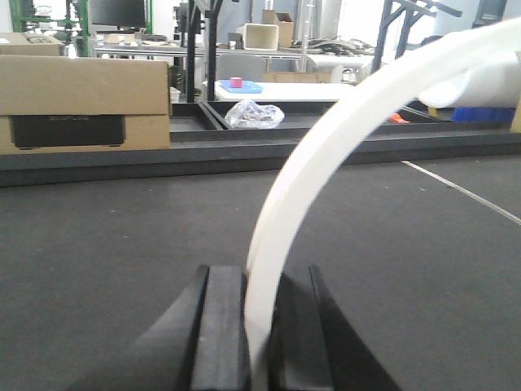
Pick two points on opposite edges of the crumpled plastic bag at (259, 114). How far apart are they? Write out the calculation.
Real size ≈ 25.6 cm
Opposite edges: (226, 114), (283, 114)
Size in the image = 283 - 226 = 57 px
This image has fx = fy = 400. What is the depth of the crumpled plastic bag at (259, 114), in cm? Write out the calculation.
Depth = focal length * real size / size in the image = 400 * 25.6 / 57 = 179.6 cm
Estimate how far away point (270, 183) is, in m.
1.021
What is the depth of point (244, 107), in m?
1.807
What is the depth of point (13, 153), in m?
0.897
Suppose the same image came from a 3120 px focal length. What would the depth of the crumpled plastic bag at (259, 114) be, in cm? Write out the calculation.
Depth = focal length * real size / size in the image = 3120 * 25.6 / 57 = 1401.3 cm
